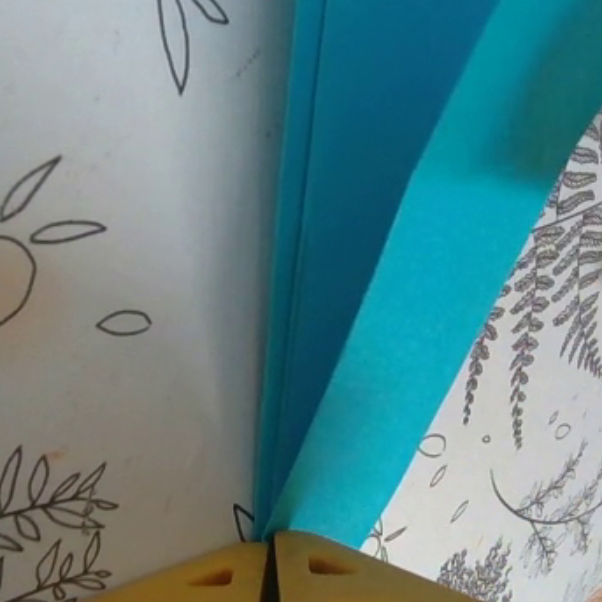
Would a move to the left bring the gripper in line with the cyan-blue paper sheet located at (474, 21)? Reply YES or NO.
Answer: NO.
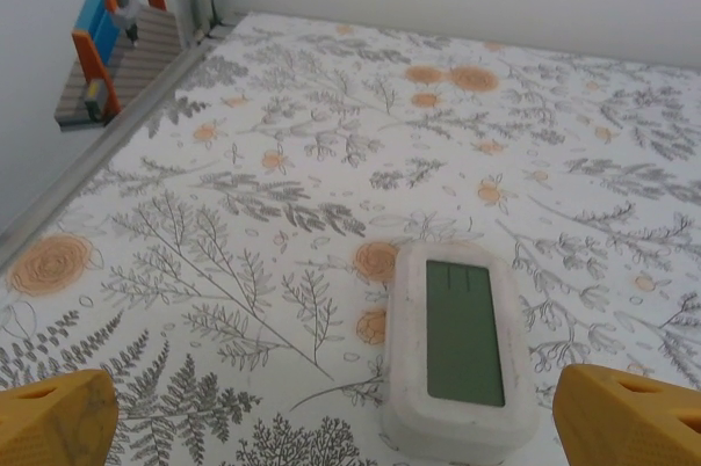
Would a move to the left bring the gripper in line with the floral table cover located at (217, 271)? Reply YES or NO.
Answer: YES.
